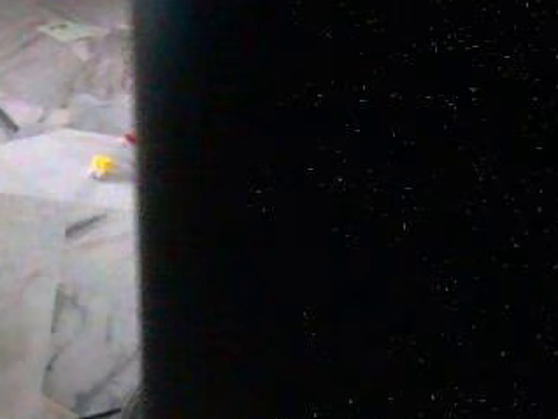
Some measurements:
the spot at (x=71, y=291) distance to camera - 122.5 centimeters
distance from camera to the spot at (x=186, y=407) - 5.7 centimeters
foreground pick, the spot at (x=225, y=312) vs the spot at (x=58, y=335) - The spot at (x=225, y=312)
